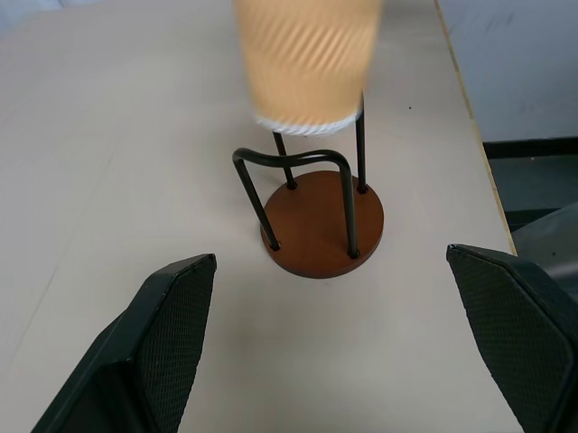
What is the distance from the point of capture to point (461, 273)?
98mm

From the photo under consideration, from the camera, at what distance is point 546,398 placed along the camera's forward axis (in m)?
0.064

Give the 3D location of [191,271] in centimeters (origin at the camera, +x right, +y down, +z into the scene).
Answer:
(-2.4, 1.3, 8.7)

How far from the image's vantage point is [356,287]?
25.7cm

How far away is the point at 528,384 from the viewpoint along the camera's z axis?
69 millimetres

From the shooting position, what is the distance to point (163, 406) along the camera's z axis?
0.067 m

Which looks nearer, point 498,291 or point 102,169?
point 498,291

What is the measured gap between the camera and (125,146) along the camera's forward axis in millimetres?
392

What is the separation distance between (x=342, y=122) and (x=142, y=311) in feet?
0.496

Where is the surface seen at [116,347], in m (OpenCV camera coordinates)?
(-0.030, 0.022, 0.061)

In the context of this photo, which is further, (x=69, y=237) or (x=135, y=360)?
(x=69, y=237)

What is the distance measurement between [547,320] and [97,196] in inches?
15.08

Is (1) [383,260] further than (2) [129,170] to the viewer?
No

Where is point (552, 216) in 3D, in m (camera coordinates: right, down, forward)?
(0.314, -0.002, 0.422)

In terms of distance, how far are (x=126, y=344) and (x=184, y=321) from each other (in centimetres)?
1.9

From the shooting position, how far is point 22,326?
0.952ft

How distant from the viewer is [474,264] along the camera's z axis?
0.091 metres

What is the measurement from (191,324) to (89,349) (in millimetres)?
25

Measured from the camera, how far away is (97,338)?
2.53 inches

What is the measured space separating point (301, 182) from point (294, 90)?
0.468 feet

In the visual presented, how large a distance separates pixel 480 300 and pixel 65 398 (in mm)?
89

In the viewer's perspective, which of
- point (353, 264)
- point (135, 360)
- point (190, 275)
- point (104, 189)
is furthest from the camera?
point (104, 189)

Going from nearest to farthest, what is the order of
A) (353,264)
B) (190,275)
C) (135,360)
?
1. (135,360)
2. (190,275)
3. (353,264)
